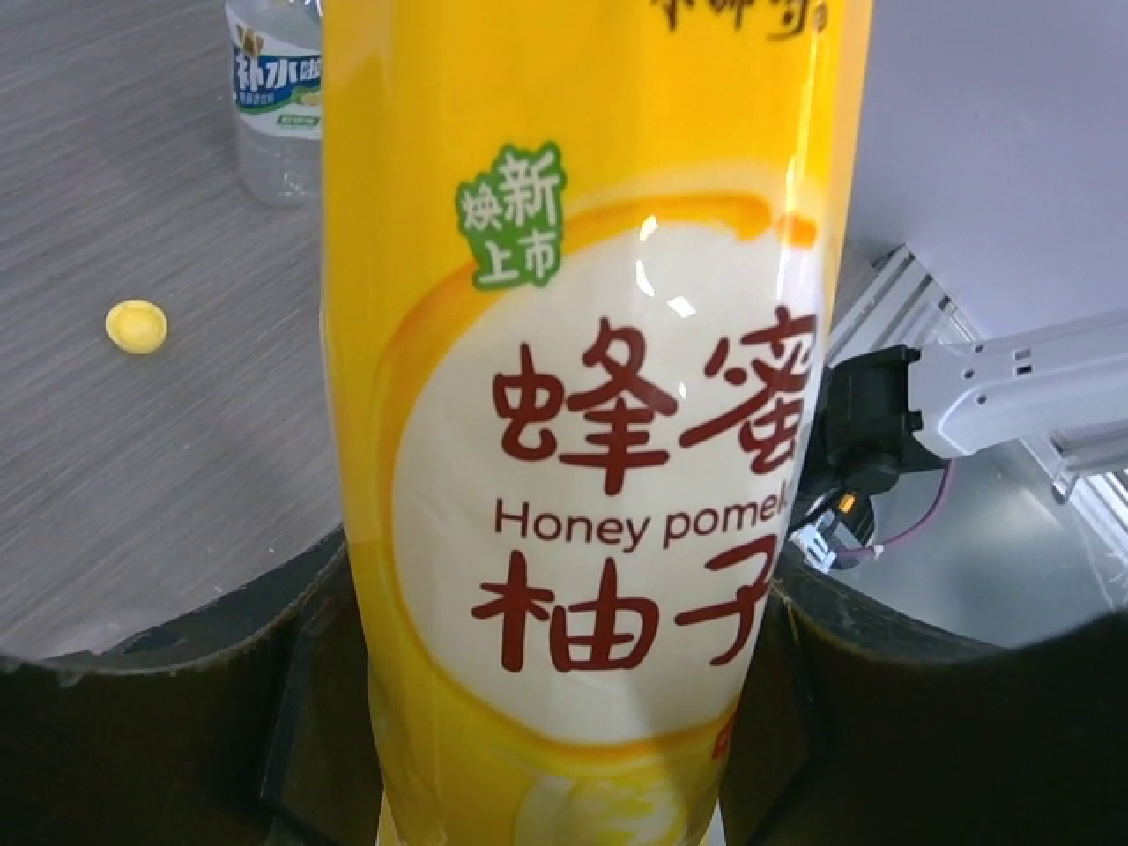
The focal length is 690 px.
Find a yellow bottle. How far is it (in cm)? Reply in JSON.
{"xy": [586, 194], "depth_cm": 6.3}
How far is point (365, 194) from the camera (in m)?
0.070
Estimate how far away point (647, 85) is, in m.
0.061
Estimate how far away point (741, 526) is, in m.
0.078
